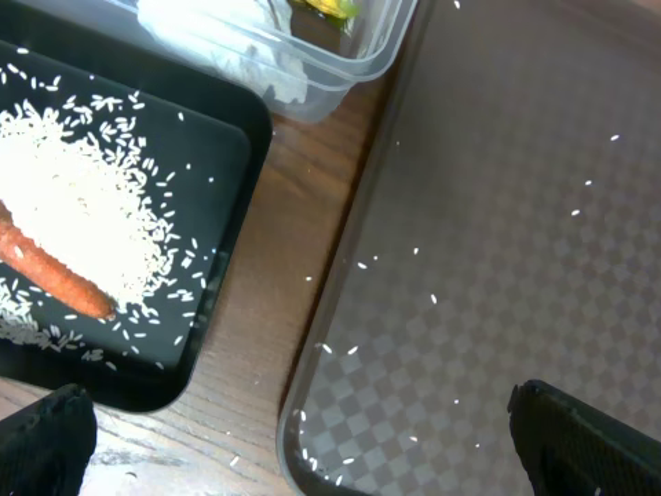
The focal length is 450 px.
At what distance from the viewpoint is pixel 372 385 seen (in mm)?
292

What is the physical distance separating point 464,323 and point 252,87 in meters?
0.207

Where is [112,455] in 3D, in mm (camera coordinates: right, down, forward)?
(-130, 123, 256)

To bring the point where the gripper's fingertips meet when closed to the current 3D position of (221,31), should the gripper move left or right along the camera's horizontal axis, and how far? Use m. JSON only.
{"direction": "left", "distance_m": 0.045}

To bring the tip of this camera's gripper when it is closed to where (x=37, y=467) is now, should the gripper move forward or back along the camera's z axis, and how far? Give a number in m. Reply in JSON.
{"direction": "back", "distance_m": 0.019}

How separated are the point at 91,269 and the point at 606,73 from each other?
1.292 ft

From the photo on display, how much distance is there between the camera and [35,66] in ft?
0.849

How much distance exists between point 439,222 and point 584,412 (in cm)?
24.3

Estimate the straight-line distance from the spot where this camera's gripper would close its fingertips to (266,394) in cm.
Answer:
19.6

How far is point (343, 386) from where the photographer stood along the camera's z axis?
0.288 metres

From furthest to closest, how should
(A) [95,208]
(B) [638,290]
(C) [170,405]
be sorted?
(B) [638,290], (A) [95,208], (C) [170,405]

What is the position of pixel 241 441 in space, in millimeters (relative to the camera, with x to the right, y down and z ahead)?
(-55, 120, 273)

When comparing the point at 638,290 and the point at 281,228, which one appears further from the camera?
the point at 638,290

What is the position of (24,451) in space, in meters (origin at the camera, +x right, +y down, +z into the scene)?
(-0.052, 0.034, 0.071)

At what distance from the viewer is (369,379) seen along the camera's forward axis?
0.957 feet

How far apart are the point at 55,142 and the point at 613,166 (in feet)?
1.274

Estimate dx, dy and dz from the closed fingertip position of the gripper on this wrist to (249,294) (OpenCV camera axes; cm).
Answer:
(-4.4, -0.5, 18.7)

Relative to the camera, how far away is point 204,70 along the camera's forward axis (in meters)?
0.248

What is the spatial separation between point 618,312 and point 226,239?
0.286 m

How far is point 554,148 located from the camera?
13.31 inches

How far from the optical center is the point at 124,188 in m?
0.265

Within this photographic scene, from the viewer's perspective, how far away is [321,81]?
225 millimetres

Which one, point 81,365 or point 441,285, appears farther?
point 441,285

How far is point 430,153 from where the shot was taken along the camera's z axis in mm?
315

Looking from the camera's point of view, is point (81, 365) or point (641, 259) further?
point (641, 259)

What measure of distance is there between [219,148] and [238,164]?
0.016 metres

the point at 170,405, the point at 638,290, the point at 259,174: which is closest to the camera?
the point at 170,405
